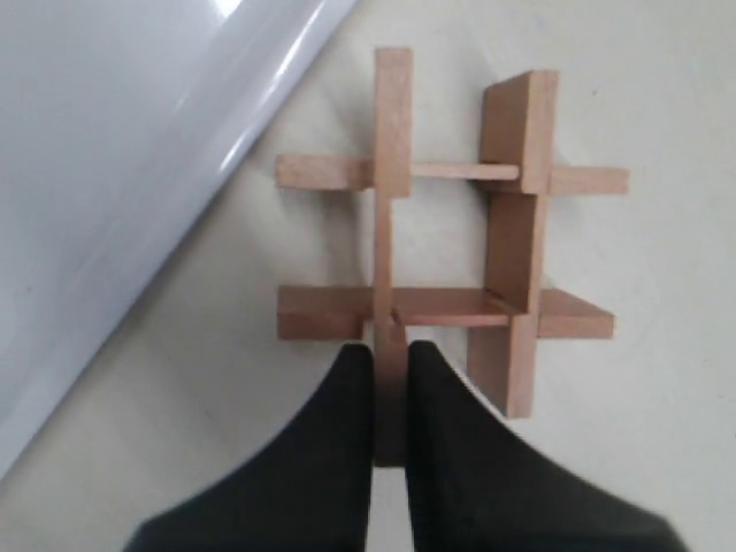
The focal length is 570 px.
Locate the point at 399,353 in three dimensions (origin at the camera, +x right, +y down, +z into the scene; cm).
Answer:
(0.6, 1.8, 10.4)

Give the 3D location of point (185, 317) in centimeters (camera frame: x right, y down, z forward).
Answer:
(-4.2, 1.5, 13.3)

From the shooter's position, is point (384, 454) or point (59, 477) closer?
point (384, 454)

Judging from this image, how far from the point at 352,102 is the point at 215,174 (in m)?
0.036

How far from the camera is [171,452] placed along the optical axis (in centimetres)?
13.7

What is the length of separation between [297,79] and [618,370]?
114 millimetres

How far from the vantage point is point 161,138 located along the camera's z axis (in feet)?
0.404

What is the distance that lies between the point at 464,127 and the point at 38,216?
97mm

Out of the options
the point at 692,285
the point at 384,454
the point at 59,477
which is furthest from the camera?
the point at 692,285

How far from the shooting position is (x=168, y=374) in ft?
0.440

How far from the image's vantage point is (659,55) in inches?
5.67

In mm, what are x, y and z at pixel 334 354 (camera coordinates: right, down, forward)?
(-8, 25, 141)

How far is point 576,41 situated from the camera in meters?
0.139

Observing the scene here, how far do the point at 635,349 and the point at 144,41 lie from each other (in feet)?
0.473

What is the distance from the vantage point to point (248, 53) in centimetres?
12.2

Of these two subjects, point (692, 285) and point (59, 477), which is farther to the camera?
point (692, 285)

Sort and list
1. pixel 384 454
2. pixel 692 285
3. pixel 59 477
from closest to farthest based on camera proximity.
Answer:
pixel 384 454 → pixel 59 477 → pixel 692 285

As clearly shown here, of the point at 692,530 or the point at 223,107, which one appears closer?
the point at 223,107

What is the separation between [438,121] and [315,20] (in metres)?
0.037

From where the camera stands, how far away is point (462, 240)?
0.467 feet

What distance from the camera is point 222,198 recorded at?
130 millimetres

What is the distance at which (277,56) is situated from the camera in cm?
12.0

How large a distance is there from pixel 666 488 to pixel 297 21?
0.161m
